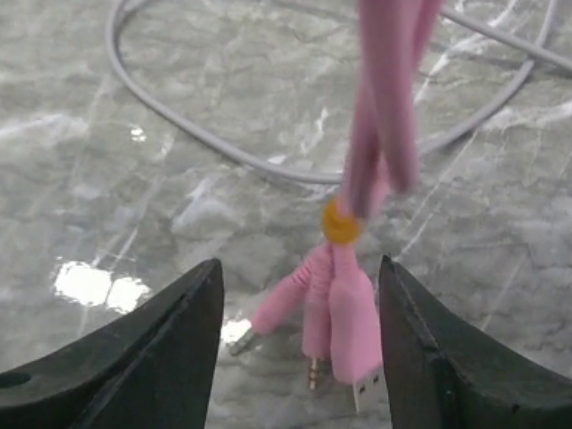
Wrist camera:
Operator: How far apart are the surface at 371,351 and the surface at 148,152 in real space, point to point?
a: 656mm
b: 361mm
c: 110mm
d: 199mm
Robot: c
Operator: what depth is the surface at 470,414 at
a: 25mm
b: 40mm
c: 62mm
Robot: c
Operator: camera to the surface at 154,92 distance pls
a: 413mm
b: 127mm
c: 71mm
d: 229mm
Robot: d
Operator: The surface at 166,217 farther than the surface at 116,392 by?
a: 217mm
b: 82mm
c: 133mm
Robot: c
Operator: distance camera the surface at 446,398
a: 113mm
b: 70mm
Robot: b
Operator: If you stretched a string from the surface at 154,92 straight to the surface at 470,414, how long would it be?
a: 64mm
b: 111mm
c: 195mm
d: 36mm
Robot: c
